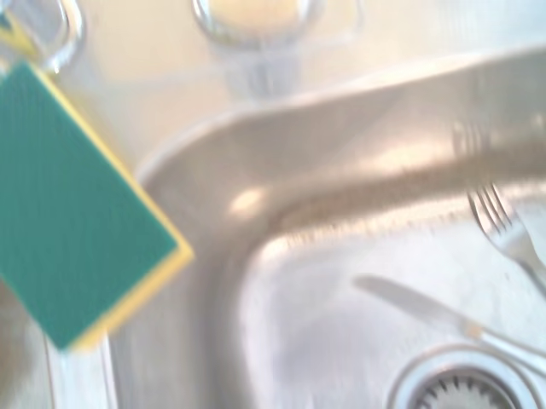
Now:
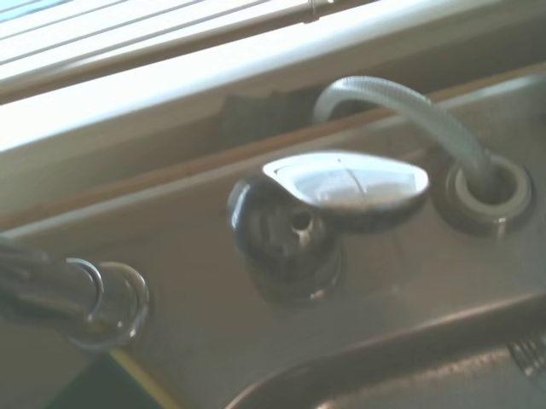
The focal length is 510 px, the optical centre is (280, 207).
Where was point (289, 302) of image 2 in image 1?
[233, 41]
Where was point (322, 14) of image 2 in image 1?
out of view
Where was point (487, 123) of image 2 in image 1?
out of view
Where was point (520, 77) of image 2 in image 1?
out of view
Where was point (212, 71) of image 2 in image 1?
out of view
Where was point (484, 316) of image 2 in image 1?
[439, 71]
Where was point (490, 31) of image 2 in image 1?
out of view
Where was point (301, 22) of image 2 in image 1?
out of view
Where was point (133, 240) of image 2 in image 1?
out of view
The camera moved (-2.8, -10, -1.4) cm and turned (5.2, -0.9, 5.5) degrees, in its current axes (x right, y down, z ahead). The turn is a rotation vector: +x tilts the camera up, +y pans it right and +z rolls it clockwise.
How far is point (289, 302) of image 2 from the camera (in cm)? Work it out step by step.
Match in image 1: (233, 41)
Lens distortion: small
With the camera's turn undone = (233, 41) rotated by (-5.2, 0.9, -5.5) degrees = (229, 96)
Disparity in y = 96 − 302 = -206 px
Pixels from centre = 96 − 207 = -111 px
Depth = (focal length × move down − pixels from centre × move ahead) ÷ disparity = (510 × (-10) − (-111) × (-1.4)) ÷ (-206) = (-5100 − 155.4) ÷ (-206) = -5255.4 ÷ (-206) = 25.5 cm
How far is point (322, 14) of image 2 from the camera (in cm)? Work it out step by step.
Match in image 1: out of view, so can't triangulate
Depth ≈ 38.1 cm
